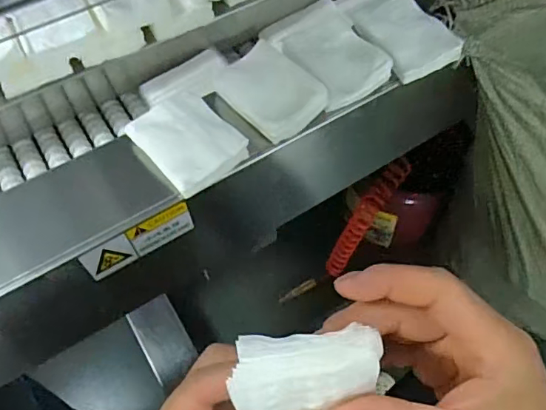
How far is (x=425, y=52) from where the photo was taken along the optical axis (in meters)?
0.50

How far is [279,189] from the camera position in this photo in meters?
1.03

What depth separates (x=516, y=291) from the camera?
888 mm

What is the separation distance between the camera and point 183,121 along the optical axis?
464 millimetres

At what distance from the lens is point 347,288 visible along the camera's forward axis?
250 mm

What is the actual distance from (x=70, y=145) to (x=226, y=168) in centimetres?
23.1

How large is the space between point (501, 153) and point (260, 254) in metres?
0.49

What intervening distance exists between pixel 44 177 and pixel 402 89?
2.563 feet

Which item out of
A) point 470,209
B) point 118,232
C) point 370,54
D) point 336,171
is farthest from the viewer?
point 336,171

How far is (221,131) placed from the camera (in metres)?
0.46

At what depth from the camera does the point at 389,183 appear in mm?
1104

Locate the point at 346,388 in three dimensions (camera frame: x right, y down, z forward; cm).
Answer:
(3.6, 8.9, 23.9)

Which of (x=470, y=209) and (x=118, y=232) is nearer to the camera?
(x=118, y=232)

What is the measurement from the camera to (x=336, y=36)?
0.52 meters

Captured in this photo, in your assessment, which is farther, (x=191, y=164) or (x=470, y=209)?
(x=470, y=209)

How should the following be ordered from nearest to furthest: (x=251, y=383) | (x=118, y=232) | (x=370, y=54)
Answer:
(x=251, y=383) < (x=118, y=232) < (x=370, y=54)

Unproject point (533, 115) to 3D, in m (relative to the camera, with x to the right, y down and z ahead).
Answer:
(0.307, -0.106, 0.583)

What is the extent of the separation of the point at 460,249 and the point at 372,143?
0.29 metres

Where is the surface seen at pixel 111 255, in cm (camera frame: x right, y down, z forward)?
(-14.7, 4.6, 44.9)

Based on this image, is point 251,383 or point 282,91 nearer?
point 251,383

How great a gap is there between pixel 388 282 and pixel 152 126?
0.980 feet

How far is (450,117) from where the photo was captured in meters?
1.05

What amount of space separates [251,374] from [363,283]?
7.0 centimetres
